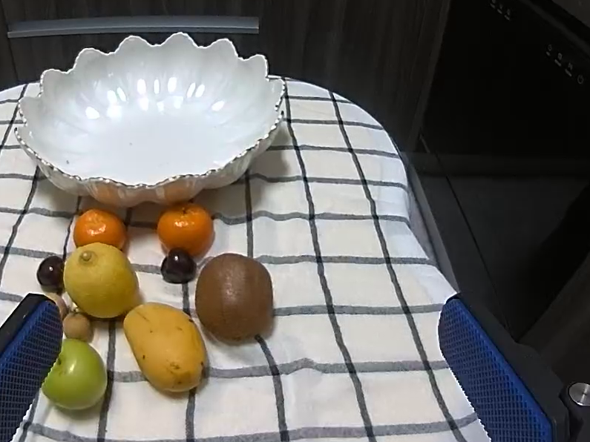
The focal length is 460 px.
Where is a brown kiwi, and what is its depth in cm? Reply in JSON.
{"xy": [232, 282], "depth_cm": 31.2}
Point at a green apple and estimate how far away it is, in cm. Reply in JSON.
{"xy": [76, 383], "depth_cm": 25.0}
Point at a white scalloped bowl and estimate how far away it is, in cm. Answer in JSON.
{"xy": [166, 122], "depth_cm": 53.6}
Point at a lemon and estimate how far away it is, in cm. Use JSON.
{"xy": [100, 279], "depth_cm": 30.1}
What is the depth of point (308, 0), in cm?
91.3
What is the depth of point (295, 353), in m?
0.315
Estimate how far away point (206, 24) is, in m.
0.946
